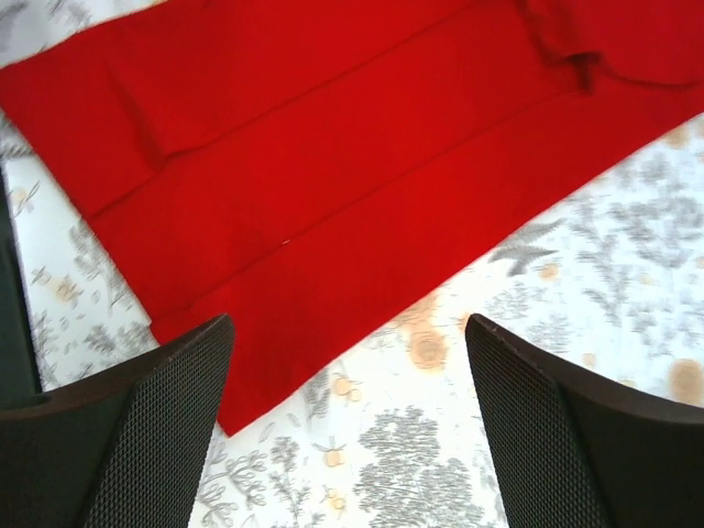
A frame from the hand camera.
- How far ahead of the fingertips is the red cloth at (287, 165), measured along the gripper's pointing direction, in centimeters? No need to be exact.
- ~16 centimeters
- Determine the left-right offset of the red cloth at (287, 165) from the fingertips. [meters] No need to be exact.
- 0.04 meters left
